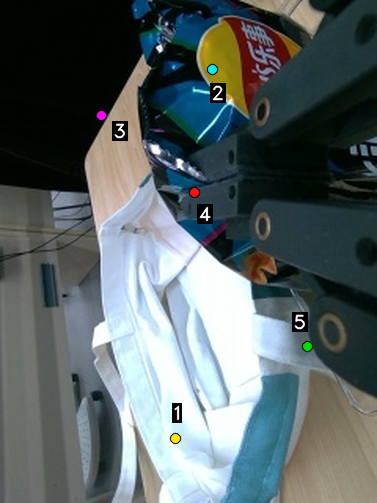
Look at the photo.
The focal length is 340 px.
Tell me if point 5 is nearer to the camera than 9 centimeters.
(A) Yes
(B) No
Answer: (B) No
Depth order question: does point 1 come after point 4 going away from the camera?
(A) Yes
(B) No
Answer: (A) Yes
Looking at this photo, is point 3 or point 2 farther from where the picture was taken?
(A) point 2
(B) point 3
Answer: (B) point 3
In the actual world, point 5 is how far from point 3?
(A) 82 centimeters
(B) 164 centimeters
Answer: (B) 164 centimeters
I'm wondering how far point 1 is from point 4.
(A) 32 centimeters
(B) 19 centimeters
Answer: (A) 32 centimeters
